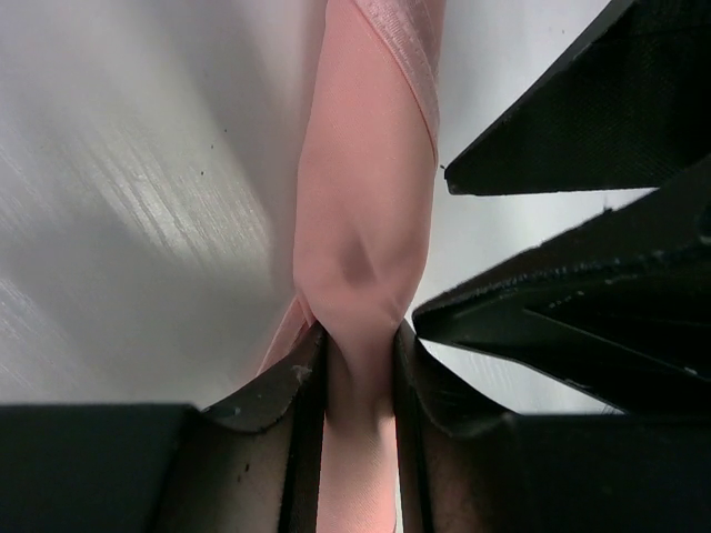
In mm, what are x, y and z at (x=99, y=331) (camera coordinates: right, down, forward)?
(-65, 16, 106)

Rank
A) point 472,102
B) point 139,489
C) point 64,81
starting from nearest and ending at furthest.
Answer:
1. point 139,489
2. point 64,81
3. point 472,102

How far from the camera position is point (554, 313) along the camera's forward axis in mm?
92

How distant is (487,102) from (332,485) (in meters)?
0.164

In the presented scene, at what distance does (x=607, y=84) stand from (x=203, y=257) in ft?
0.385

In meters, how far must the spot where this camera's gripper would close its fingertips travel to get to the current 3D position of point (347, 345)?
0.023

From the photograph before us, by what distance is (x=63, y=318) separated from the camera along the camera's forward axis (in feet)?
0.331

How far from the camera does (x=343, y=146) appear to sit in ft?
0.404

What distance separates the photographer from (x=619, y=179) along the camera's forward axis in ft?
0.436

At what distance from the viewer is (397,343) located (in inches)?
4.75

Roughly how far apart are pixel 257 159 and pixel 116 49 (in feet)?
0.137

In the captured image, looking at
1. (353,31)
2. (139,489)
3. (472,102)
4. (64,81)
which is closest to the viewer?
(139,489)

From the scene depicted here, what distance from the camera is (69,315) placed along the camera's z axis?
101 mm

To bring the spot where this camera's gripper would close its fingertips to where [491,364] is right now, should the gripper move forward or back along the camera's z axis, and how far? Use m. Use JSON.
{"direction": "forward", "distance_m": 0.085}

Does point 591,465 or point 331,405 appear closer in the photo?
point 591,465

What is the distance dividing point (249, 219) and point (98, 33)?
56 millimetres

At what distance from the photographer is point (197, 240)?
0.118 metres

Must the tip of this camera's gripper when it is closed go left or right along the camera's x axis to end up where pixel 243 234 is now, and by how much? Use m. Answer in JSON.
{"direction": "left", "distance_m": 0.033}

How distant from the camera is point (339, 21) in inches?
4.80

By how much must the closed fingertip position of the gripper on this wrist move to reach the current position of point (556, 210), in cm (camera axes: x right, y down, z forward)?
(11.5, -5.2, 10.3)

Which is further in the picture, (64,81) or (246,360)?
(246,360)

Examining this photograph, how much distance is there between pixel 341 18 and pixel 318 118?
2.8cm

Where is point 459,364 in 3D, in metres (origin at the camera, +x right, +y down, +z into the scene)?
(0.048, 0.047, 0.213)

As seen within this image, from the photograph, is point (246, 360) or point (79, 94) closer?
point (79, 94)

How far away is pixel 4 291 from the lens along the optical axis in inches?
3.65

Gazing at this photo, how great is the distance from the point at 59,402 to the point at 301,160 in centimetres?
8.9

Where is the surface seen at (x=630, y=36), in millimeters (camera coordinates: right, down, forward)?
(64, -56, 103)
